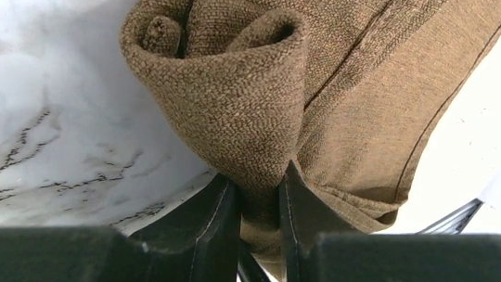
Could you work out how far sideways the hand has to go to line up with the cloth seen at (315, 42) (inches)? 0.8 to the right
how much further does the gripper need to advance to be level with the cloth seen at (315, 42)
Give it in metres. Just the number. 0.024
